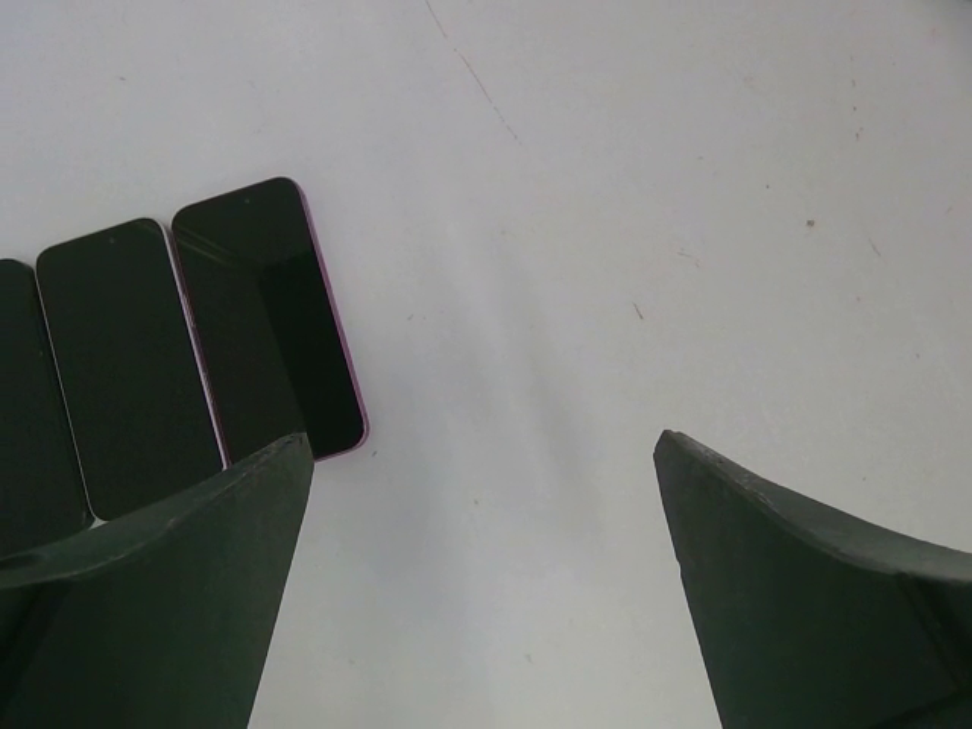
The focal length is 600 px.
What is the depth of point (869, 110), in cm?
32.4
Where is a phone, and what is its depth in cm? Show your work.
Pixel: (254, 284)
Opposite edges: (199, 345), (334, 308)
Size in pixels = √((334 - 199)² + (345 - 308)²) = 140 px
Real size ≈ 7.2 cm
Distance from the camera = focal length × real size / size in pixels = 600 × 7.2 / 140 = 30.9 cm
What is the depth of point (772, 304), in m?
0.309
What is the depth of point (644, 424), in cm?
30.1
